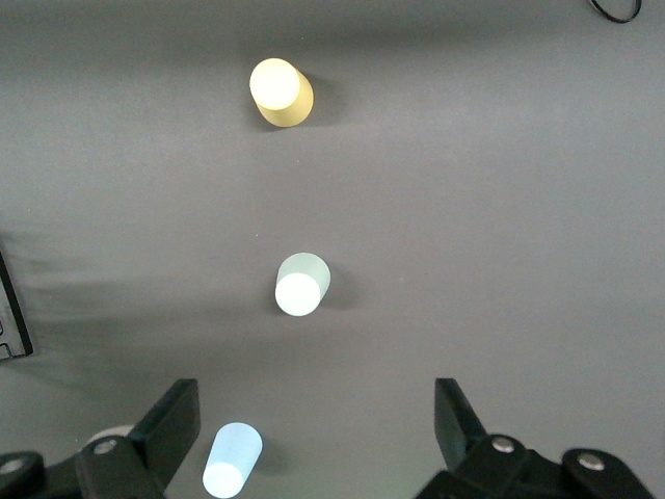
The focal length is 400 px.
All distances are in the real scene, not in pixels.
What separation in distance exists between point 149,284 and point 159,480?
52.1 cm

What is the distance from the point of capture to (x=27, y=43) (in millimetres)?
533

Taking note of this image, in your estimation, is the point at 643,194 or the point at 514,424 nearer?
the point at 643,194

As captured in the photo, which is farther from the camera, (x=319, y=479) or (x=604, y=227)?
(x=319, y=479)

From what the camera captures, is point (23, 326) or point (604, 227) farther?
point (23, 326)

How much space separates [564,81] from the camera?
1.729 ft

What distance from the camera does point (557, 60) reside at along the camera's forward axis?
0.522 meters

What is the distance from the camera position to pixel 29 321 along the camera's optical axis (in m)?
0.609

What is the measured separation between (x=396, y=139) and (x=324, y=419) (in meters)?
0.434

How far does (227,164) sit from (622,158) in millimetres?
543

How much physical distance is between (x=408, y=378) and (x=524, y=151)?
0.368 m

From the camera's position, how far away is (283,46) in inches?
20.74

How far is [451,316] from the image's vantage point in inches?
23.28

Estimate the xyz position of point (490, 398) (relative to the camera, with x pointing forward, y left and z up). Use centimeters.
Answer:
(61.5, -24.0, -22.7)

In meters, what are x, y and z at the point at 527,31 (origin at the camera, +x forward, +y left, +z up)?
(0.517, -0.249, 0.285)

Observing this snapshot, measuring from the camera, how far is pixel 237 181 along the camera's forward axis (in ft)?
1.841

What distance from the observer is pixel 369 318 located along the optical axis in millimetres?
595
